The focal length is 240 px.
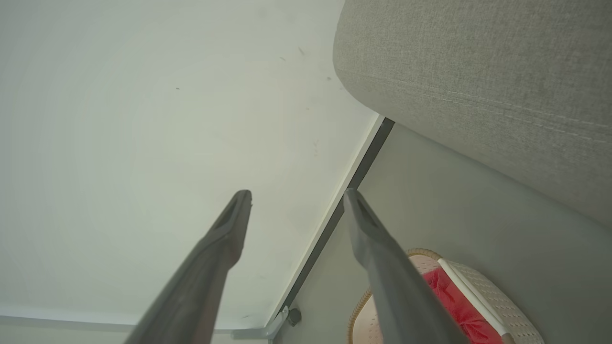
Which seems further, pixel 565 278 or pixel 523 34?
pixel 565 278

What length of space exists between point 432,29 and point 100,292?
116.3 centimetres

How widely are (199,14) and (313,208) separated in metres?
0.59

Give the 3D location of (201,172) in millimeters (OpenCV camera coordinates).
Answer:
(-298, -48, 662)

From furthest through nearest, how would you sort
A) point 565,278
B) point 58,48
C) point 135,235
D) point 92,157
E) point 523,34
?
point 135,235, point 92,157, point 58,48, point 565,278, point 523,34

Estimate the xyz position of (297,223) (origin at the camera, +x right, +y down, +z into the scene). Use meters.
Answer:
(-0.036, 0.119, 0.835)

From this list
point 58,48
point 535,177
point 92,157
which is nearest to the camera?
point 535,177

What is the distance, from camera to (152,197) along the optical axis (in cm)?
67.0

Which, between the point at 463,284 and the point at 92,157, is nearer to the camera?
the point at 463,284

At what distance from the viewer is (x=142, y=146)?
592 mm

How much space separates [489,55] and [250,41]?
50.1cm

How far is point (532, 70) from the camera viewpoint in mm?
138

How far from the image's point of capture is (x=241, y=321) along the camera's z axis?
1.07 metres

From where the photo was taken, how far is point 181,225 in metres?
0.74

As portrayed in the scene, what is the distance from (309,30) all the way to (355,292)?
72.1 centimetres

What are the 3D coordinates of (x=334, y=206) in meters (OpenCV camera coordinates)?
(0.093, 0.057, 0.818)

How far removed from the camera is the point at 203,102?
568 mm

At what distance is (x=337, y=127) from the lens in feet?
2.21

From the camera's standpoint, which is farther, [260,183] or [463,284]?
[260,183]

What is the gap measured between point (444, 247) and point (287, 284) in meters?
0.69

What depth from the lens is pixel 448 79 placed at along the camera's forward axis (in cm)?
19.6

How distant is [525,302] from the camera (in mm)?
366

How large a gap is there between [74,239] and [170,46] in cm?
63.3
